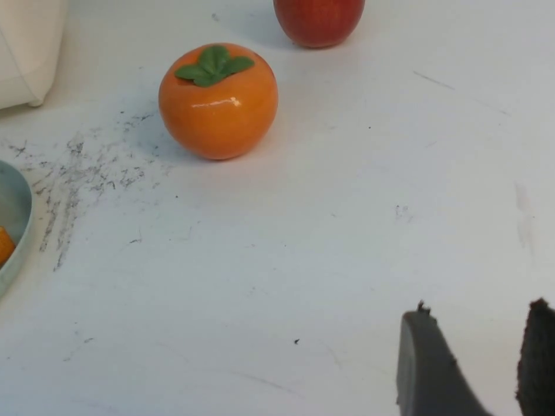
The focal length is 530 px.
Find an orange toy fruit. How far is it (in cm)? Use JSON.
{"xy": [218, 88], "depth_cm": 34.3}
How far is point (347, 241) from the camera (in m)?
0.308
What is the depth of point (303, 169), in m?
0.363
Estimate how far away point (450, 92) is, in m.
0.406
